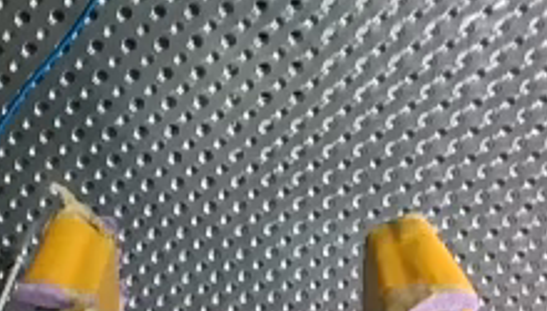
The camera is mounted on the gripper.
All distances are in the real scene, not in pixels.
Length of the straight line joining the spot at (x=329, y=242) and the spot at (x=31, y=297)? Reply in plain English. 42.1 cm
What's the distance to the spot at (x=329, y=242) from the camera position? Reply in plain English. Maybe 52.2 cm.
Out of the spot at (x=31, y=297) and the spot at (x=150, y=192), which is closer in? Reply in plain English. That would be the spot at (x=31, y=297).
